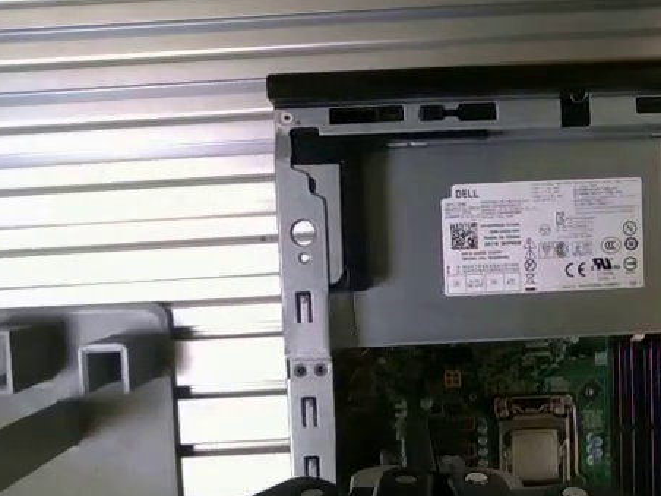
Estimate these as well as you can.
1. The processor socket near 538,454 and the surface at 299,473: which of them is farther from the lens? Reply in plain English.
The processor socket near 538,454 is deeper.
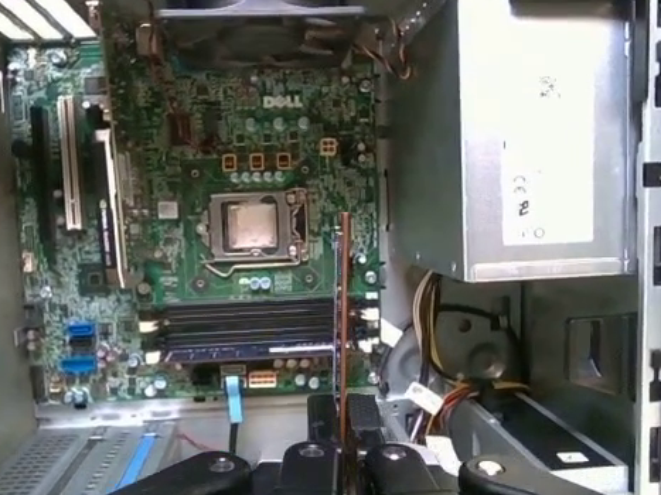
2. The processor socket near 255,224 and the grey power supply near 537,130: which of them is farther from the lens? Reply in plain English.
The processor socket is deeper.
